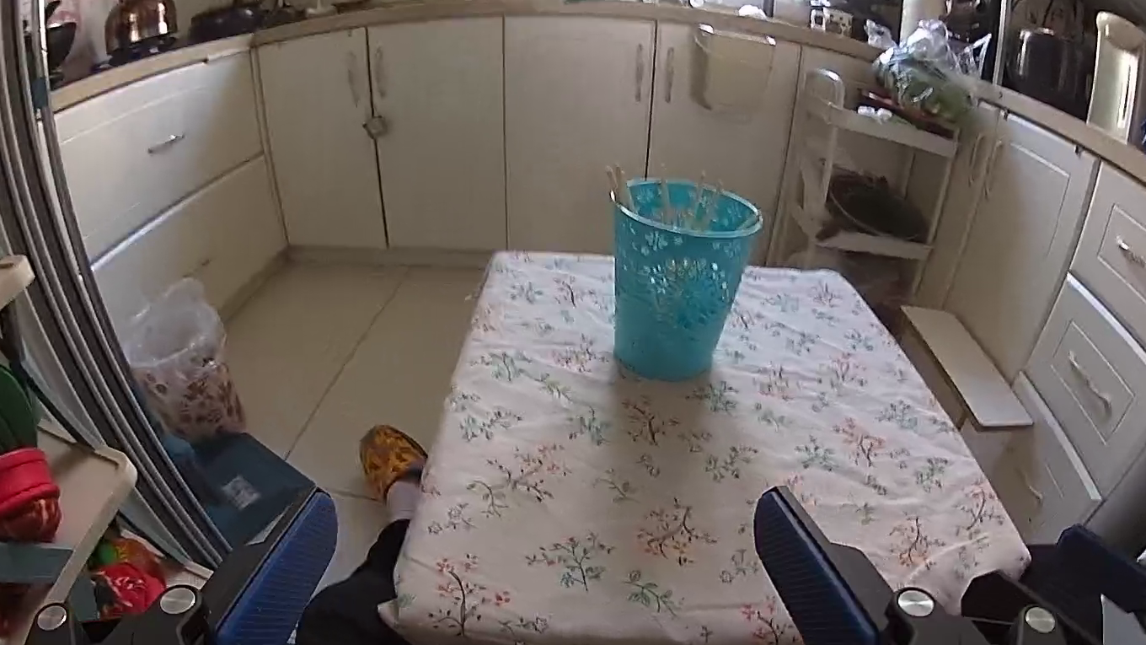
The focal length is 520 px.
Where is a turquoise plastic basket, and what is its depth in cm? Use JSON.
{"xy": [679, 279], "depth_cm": 41.4}
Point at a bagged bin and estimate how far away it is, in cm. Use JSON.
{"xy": [174, 340], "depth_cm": 81.2}
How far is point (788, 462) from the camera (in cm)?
39.7
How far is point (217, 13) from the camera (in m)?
1.11
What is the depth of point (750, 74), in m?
0.98
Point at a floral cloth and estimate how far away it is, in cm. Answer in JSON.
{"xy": [581, 534], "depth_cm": 34.4}
